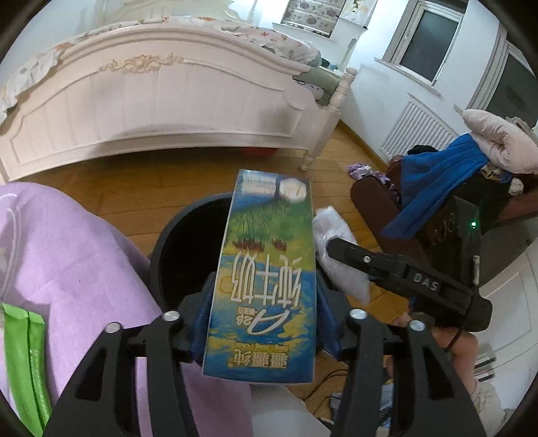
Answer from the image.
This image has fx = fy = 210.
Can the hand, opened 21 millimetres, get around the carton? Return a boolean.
false

